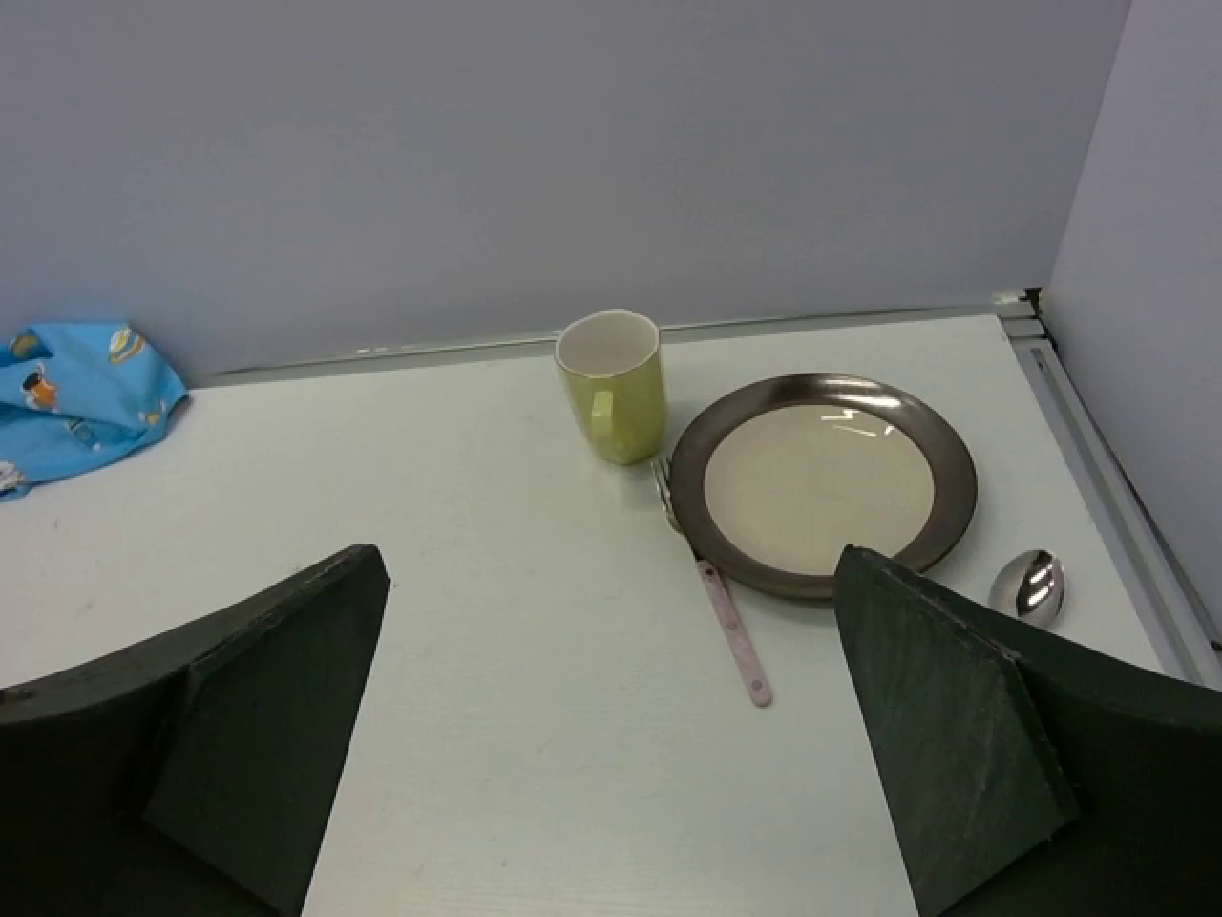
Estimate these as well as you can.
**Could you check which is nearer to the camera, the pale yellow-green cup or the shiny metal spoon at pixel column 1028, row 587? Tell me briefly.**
Closer: the shiny metal spoon

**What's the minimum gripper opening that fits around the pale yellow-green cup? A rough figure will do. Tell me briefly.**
Maybe 72 millimeters.

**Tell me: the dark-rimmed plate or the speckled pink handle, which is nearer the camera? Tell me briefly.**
the speckled pink handle

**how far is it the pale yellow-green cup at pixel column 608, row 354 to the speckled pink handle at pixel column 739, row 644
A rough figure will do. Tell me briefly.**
Close to 249 millimeters.

